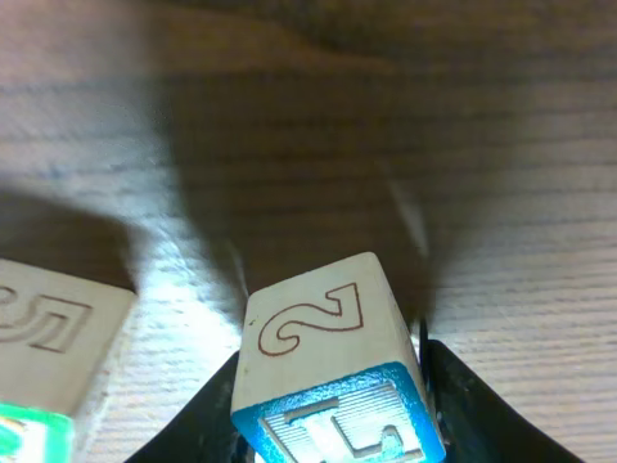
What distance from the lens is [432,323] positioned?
0.099 m

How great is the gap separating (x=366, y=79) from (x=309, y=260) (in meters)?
0.038

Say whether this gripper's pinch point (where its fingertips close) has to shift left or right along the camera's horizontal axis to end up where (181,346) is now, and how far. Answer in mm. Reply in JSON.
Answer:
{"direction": "left", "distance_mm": 35}

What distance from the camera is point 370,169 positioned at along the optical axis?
0.079 m

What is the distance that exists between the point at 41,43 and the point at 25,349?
0.051 meters

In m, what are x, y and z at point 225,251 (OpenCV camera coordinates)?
(-0.017, 0.004, 0.088)

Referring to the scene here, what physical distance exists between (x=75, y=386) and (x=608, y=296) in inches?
4.50

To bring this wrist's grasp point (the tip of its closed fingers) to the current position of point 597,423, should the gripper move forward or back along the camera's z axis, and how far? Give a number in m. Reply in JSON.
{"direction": "forward", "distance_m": 0.025}

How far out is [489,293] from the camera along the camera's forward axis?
0.310 ft

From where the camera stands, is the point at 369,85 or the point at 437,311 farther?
the point at 437,311

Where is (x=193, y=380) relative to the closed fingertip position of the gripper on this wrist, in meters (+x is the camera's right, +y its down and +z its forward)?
(-0.034, 0.003, 0.013)

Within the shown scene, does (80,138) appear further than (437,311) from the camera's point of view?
No

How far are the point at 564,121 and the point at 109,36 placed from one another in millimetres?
80

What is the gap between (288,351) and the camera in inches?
3.00

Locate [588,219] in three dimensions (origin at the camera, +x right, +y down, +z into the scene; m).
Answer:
(0.059, -0.003, 0.085)

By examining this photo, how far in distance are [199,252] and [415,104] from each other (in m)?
0.052

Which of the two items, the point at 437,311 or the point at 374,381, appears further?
the point at 437,311

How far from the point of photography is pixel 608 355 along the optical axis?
0.106 metres

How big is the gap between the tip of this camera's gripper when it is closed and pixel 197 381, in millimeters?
35

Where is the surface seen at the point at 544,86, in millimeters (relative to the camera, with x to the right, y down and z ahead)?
(42, -26, 71)

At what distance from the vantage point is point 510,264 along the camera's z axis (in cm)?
9.0

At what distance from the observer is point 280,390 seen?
0.232 ft

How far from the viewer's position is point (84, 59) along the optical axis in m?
0.069

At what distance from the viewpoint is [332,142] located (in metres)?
0.076

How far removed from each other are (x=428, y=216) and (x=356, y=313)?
0.025 m
